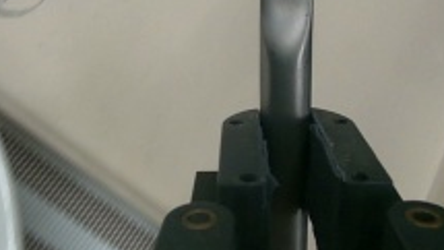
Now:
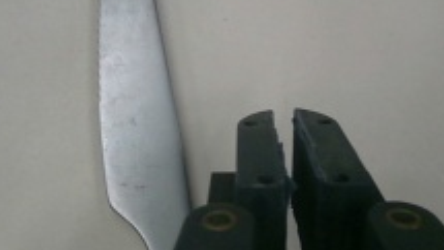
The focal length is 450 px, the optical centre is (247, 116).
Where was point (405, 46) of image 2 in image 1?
out of view
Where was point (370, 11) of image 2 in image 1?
out of view
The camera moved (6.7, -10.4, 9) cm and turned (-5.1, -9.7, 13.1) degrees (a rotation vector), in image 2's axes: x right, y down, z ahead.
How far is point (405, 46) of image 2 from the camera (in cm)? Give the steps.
Same point in image 1: out of view, so can't triangulate
Depth by eye ≈ 14.8 cm
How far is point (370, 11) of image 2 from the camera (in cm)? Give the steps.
Same point in image 1: out of view, so can't triangulate
Depth by eye ≈ 14.9 cm
